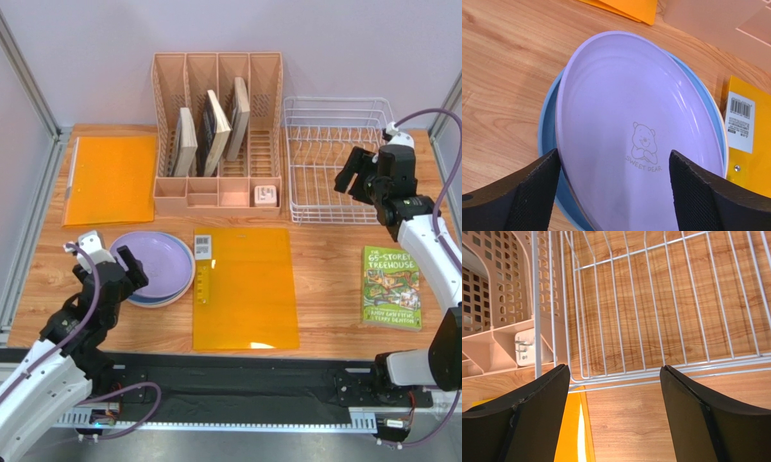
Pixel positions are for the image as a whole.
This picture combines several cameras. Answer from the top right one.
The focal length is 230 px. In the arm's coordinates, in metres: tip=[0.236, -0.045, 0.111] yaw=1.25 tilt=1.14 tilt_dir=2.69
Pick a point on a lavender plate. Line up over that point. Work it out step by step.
Lavender plate: pixel (636, 139)
Where the gripper would land: (607, 158)
Error right in the picture ≈ 0.026 m
Error up in the picture ≈ 0.017 m
Picture right, in the arm's axes = (cos(yaw), sin(yaw)) = (cos(1.25), sin(1.25)) = (0.315, 0.949)
Picture up, in the arm's axes = (-sin(yaw), cos(yaw)) = (-0.949, 0.315)
Move = error right * picture right + error up * picture up = 0.026 * (0.315, 0.949) + 0.017 * (-0.949, 0.315) = (-0.008, 0.030) m
Target = tip + move = (0.236, -0.045) + (-0.008, 0.030) = (0.228, -0.015) m
Distance to move = sqrt((-0.008)^2 + 0.030^2) = 0.031 m
Already lined up (within 0.02 m)? 0.031 >= 0.02, so no
